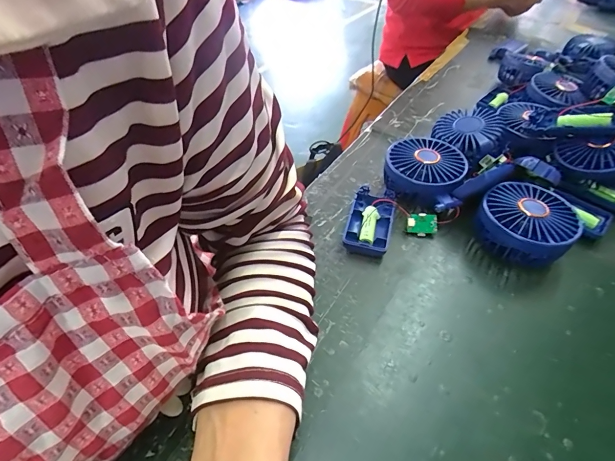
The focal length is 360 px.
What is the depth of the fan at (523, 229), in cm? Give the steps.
Endpoints: (475, 224), (582, 224)
Real span ≈ 10.8 cm
Apparent span = 582 − 475 = 107 px
Distance from the camera = focal length × real span ÷ apparent span = 360 × 10.8 ÷ 107 = 36.3 cm
